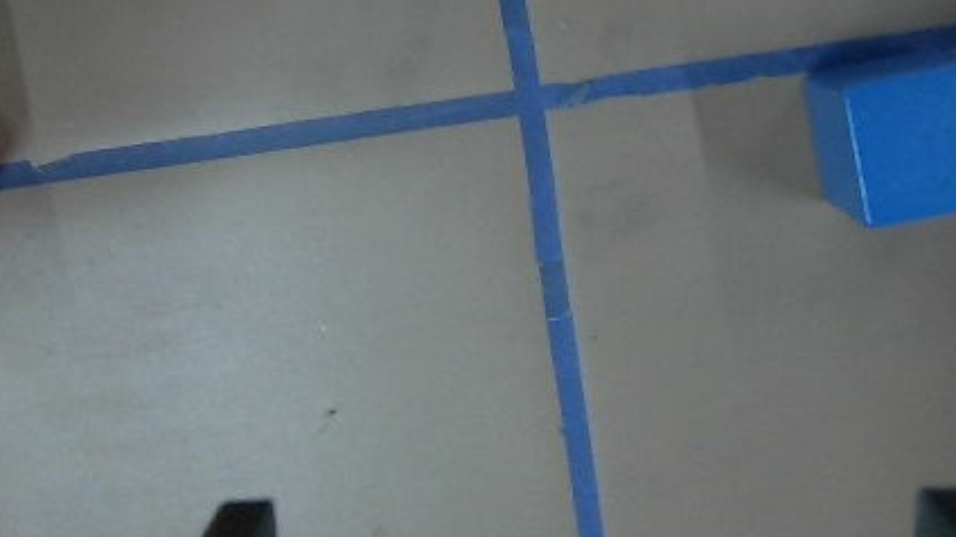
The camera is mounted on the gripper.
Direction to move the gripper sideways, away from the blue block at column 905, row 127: left.
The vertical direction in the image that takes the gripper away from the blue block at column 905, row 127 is down.
